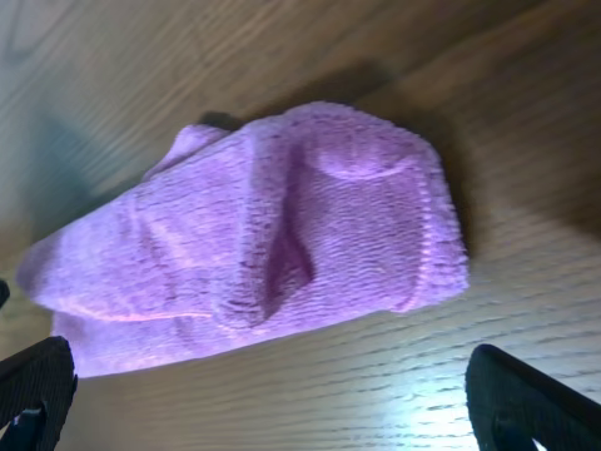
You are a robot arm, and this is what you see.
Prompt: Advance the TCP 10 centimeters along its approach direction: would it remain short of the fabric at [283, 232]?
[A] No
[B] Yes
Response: A

